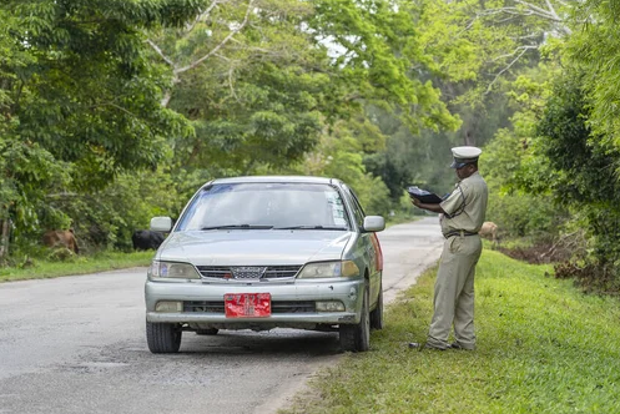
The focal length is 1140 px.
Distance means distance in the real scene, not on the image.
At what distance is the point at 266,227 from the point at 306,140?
29746 mm

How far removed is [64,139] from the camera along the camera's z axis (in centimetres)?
2622

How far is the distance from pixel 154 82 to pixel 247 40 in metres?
12.6

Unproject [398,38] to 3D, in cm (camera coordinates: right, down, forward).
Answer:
(378, -722, 4884)

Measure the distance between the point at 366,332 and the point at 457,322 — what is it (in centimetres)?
94

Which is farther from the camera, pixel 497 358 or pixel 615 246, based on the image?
pixel 615 246

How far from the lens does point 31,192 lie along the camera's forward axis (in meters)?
25.9

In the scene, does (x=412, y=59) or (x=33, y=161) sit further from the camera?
(x=412, y=59)

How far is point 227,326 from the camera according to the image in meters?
10.8

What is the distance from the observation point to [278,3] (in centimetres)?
3779

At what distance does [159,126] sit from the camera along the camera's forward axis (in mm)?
27554

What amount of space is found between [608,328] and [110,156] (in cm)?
1518

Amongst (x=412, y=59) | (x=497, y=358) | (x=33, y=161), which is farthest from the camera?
(x=412, y=59)

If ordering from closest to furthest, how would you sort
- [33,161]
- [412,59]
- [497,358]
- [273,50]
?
[497,358] → [33,161] → [273,50] → [412,59]

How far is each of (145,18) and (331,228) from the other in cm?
1458

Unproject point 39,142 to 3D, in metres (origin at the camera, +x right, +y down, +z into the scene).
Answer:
(-6.07, -1.44, 25.81)

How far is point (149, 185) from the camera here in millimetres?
33985

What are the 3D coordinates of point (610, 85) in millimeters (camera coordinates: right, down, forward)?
(2971, -1202, 11253)

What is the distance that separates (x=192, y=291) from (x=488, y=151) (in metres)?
44.7

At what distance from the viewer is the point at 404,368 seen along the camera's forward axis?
9.97 meters

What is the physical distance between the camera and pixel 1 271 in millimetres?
23638

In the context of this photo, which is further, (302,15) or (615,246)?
(302,15)

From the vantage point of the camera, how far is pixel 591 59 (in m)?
13.1
